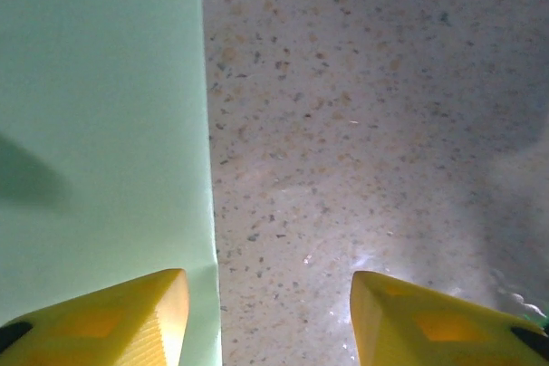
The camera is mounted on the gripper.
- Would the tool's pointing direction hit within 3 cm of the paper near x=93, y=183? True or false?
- false
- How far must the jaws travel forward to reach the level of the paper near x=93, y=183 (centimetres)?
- 2 cm
